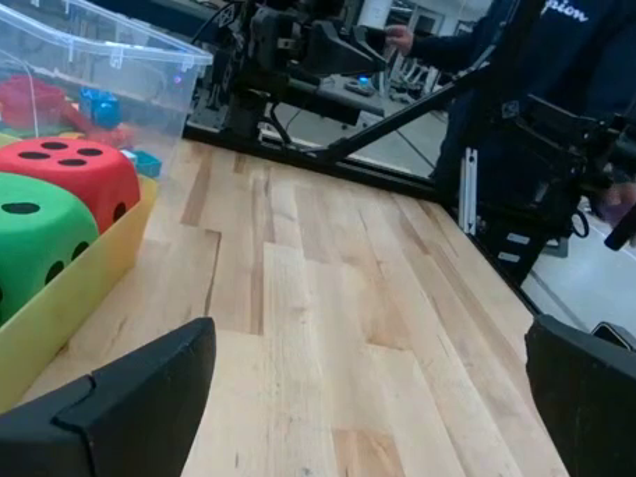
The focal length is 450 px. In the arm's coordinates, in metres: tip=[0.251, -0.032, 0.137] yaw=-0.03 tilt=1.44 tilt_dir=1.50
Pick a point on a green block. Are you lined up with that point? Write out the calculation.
Green block: pixel (9, 216)
Where the gripper would land if lowered vertically: below the image
Gap right in the image ~ -0.161 m
Gap up in the image ~ 0.125 m
Image right, in the arm's axes = (cos(yaw), sin(yaw)) = (cos(-0.03), sin(-0.03)) = (1.000, -0.030)
Image up, in the arm's axes = (-sin(yaw), cos(yaw)) = (0.030, 1.000)
Move = gap right * image right + gap up * image up = -0.161 * (1.000, -0.030) + 0.125 * (0.030, 1.000) = (-0.157, 0.130) m
Target = tip + move = (0.251, -0.032) + (-0.157, 0.130) = (0.094, 0.098) m
Length of the move = sqrt((-0.157)**2 + 0.130**2) = 0.204 m
Lined up (within 0.02 m)? 0.204 >= 0.02, so no
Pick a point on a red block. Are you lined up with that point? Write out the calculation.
Red block: pixel (80, 165)
Where the gripper would land if lowered vertically: below the image
Gap right in the image ~ -0.161 m
Gap up in the image ~ 0.202 m
Image right, in the arm's axes = (cos(yaw), sin(yaw)) = (cos(-0.03), sin(-0.03)) = (1.000, -0.030)
Image up, in the arm's axes = (-sin(yaw), cos(yaw)) = (0.030, 1.000)
Move = gap right * image right + gap up * image up = -0.161 * (1.000, -0.030) + 0.202 * (0.030, 1.000) = (-0.155, 0.207) m
Target = tip + move = (0.251, -0.032) + (-0.155, 0.207) = (0.096, 0.175) m
Length of the move = sqrt((-0.155)**2 + 0.207**2) = 0.259 m
Lined up (within 0.02 m)? 0.259 >= 0.02, so no
